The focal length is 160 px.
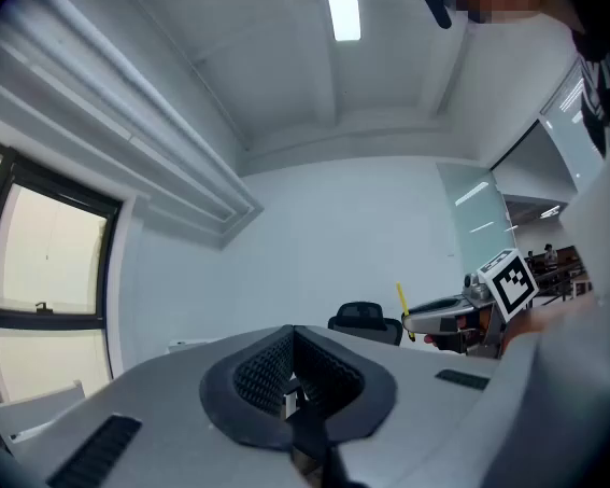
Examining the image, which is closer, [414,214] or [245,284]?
[414,214]

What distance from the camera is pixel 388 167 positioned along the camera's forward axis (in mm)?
1469

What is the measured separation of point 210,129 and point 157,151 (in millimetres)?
952

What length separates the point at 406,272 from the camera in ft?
4.043

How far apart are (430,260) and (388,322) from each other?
706mm

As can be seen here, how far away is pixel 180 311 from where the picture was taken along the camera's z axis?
1.058m

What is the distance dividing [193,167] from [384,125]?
7.247 feet

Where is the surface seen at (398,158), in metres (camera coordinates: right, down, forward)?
(0.980, -0.878, 1.468)

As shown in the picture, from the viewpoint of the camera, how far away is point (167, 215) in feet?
3.375

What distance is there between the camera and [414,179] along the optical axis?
1.382 m

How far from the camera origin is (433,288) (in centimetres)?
114.9

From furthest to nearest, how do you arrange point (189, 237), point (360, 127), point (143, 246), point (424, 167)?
1. point (360, 127)
2. point (424, 167)
3. point (189, 237)
4. point (143, 246)

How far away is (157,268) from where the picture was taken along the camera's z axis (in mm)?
916

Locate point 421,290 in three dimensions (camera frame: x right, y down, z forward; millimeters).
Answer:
(961, 376, 1170)

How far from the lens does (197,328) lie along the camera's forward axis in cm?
120.3

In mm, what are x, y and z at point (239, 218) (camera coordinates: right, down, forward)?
(-730, -292, 1712)

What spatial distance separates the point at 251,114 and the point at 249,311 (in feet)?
7.828

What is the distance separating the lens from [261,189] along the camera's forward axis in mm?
1735

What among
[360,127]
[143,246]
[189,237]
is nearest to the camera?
[143,246]

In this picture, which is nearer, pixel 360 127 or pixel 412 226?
pixel 412 226

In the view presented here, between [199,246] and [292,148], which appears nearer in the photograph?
[199,246]

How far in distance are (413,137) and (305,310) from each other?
2323 mm

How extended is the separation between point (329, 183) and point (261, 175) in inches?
31.97
